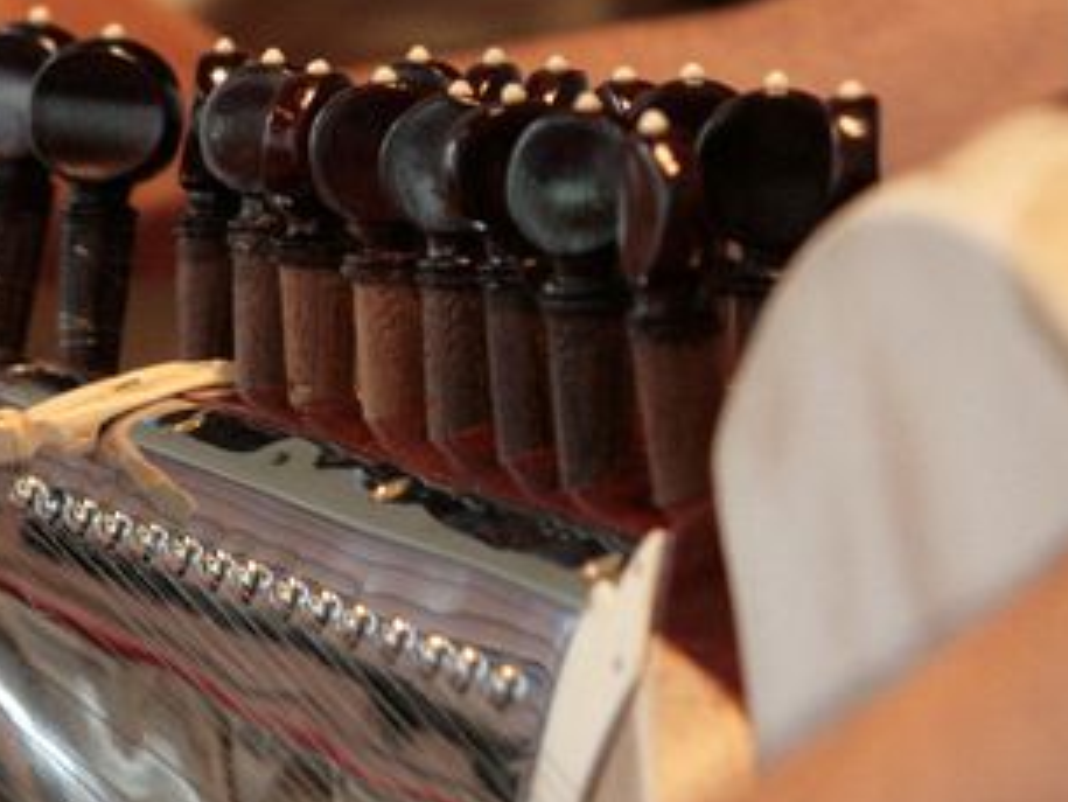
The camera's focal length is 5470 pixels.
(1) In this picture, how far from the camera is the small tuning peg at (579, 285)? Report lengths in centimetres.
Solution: 113.8 centimetres
